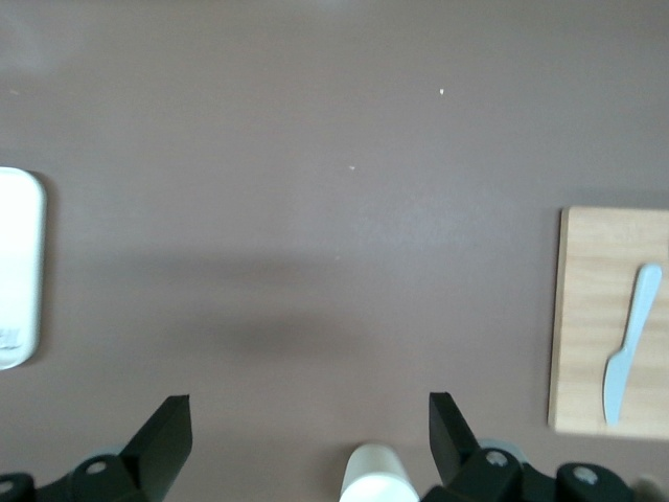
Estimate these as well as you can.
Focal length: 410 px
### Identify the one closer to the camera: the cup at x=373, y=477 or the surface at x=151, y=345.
The cup at x=373, y=477.

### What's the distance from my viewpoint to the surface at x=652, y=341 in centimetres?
Approximately 41.6 centimetres.

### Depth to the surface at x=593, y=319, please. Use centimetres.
Approximately 41.7 centimetres.

